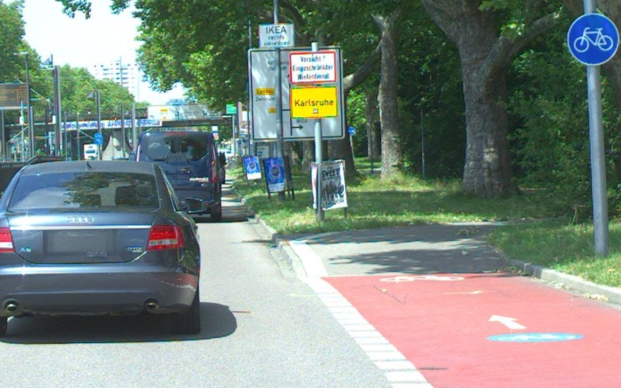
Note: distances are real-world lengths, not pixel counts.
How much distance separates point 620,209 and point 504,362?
17131mm

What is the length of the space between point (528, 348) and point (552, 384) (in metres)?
2.53

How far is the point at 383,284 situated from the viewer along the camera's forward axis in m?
24.5

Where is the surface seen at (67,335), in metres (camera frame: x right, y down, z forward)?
(-1.99, 1.15, 18.25)

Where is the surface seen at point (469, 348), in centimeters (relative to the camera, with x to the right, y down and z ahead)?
(119, 115, 1665)

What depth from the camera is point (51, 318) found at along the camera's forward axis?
17.3 m

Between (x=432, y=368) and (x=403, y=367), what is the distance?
0.68ft

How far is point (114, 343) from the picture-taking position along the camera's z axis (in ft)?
56.9

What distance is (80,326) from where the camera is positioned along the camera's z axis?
19049 millimetres

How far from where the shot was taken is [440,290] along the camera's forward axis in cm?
2343

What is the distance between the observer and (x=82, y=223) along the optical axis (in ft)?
54.9

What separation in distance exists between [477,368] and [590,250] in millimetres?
12817

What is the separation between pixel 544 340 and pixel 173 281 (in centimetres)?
288

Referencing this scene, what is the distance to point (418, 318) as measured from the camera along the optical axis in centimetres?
1949

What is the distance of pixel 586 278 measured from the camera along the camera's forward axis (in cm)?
2378

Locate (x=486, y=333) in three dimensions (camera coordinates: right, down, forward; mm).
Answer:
(1436, 1125, 18196)

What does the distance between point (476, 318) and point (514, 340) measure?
2375 mm

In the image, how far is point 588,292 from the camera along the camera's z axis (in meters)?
22.6
